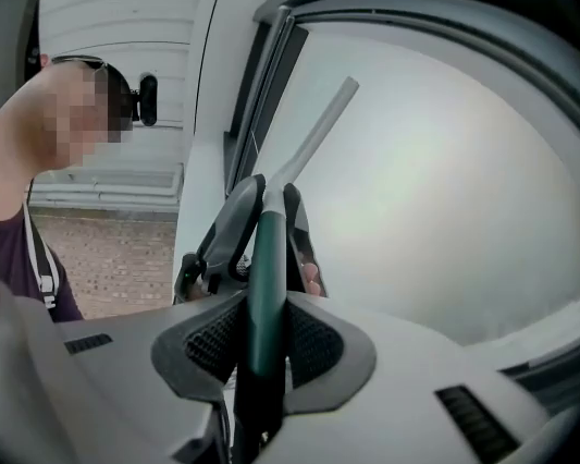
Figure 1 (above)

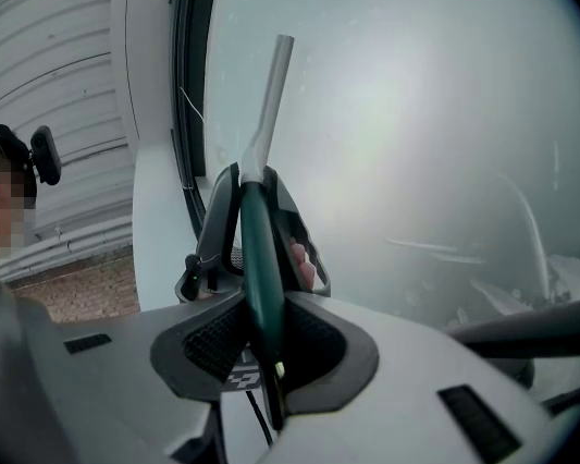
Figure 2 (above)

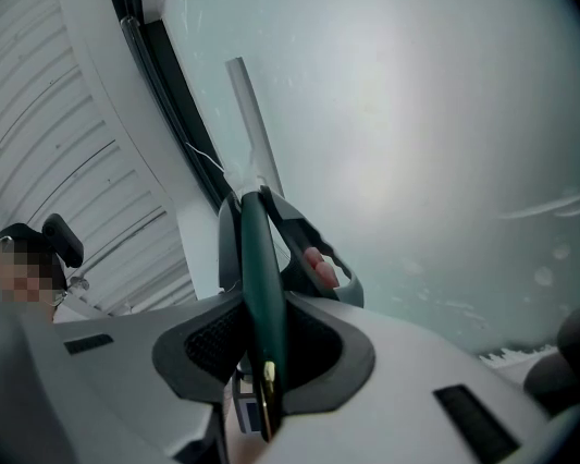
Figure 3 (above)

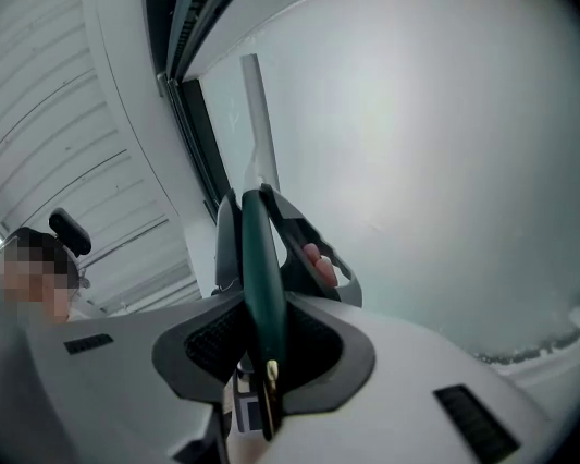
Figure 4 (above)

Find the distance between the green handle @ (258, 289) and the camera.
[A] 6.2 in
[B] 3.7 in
[B] 3.7 in
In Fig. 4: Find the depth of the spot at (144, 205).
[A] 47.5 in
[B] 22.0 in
[A] 47.5 in
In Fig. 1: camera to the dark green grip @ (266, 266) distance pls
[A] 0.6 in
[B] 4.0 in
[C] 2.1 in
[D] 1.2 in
[B] 4.0 in
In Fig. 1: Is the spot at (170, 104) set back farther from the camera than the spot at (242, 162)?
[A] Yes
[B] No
[A] Yes
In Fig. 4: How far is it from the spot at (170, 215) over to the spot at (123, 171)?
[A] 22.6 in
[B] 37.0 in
[A] 22.6 in
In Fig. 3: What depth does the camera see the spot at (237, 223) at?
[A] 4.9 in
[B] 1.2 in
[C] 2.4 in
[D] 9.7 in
[A] 4.9 in
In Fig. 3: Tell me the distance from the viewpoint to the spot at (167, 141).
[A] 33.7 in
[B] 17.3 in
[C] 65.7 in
[A] 33.7 in
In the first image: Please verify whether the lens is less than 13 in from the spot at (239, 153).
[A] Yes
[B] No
[B] No
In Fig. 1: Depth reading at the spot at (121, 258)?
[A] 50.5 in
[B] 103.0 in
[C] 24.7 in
[A] 50.5 in
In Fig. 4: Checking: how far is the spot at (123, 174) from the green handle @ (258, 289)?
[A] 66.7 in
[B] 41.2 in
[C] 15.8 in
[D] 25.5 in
[A] 66.7 in
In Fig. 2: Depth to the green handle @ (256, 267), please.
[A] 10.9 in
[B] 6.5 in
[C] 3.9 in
[C] 3.9 in
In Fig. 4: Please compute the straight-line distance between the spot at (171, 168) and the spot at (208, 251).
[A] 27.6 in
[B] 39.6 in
[A] 27.6 in
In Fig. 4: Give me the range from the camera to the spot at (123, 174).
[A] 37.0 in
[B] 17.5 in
[A] 37.0 in
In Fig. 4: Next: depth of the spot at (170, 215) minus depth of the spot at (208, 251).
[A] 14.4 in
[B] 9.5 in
[B] 9.5 in
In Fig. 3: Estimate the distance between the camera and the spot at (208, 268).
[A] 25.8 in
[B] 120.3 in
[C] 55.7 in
[A] 25.8 in
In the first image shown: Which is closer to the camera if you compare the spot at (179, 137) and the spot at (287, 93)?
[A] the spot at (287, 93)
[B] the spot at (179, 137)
[A] the spot at (287, 93)
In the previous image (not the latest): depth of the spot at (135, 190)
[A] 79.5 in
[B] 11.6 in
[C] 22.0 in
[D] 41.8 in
[D] 41.8 in
